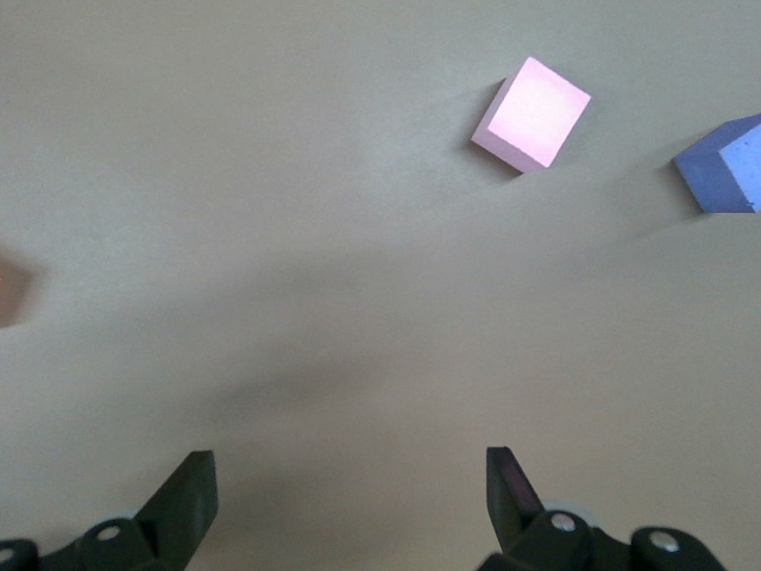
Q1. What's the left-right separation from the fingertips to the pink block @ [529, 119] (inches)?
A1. Probably 5.0 in right.

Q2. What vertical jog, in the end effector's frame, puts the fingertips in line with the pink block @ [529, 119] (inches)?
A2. You'd move 6.6 in up.

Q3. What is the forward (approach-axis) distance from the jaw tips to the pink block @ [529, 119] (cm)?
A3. 21.3 cm more.

